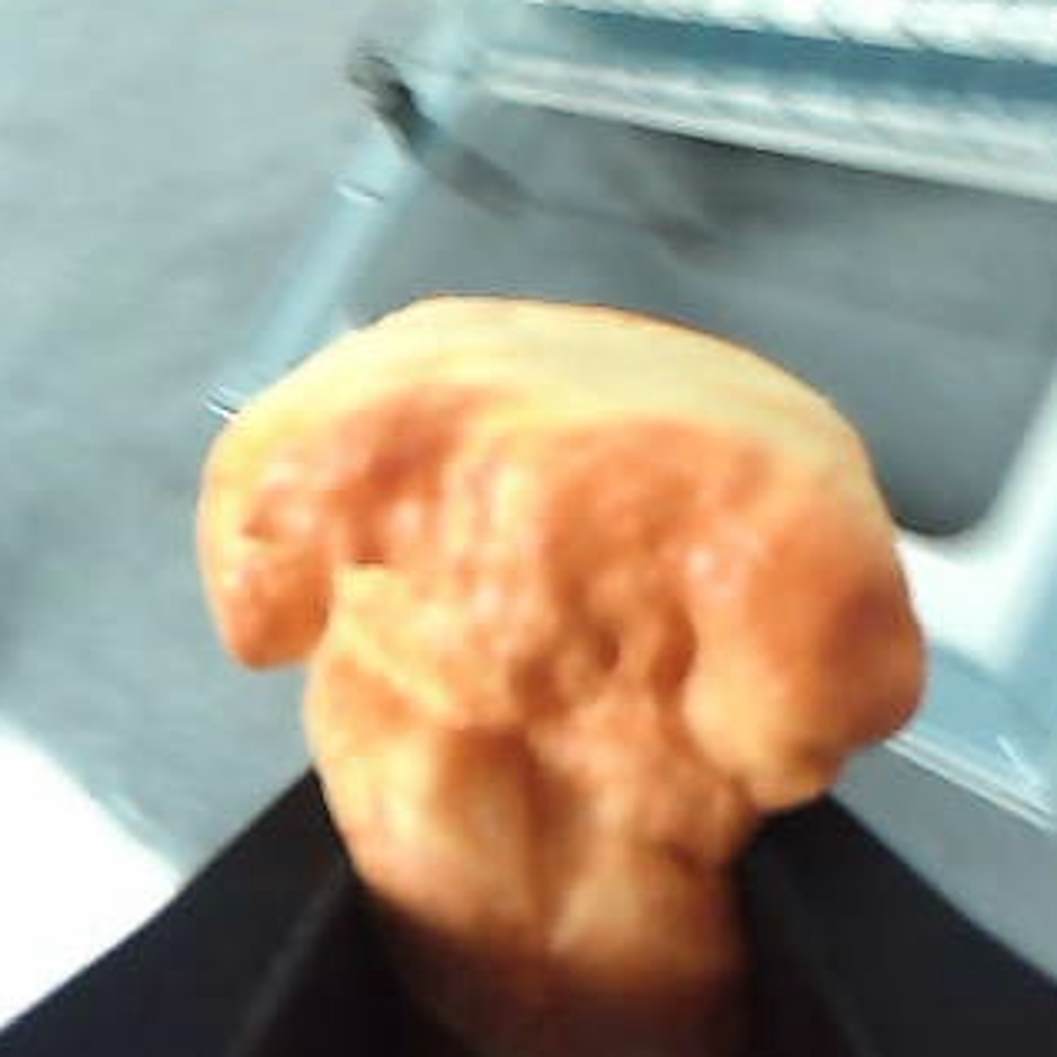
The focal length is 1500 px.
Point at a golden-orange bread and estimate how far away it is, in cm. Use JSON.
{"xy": [571, 615], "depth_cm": 8.4}
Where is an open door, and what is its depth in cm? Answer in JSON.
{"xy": [1021, 581], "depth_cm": 31.3}
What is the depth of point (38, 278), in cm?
65.2
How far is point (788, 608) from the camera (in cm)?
8.3
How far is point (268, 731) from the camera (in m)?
0.457
